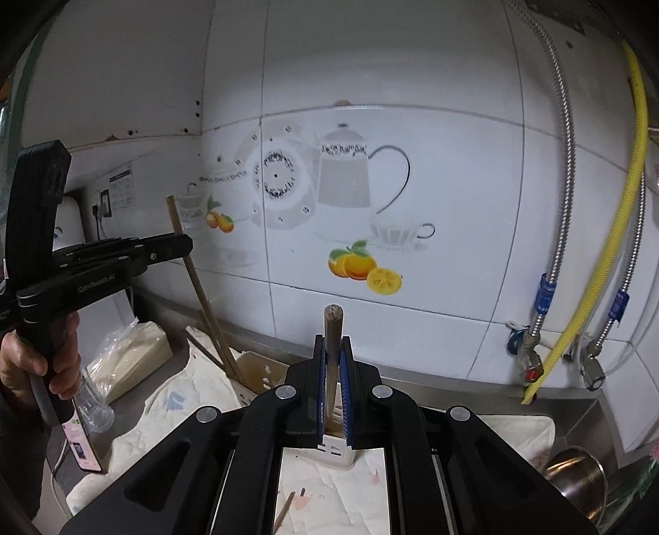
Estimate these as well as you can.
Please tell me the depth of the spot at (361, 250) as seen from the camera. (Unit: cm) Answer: 31.8
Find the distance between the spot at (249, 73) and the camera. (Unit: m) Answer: 0.262
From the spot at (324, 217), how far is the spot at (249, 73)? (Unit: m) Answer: 0.250
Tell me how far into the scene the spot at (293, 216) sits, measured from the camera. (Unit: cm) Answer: 33.3
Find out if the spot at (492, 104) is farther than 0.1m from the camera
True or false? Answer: True.
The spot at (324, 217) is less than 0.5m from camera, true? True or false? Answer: True.
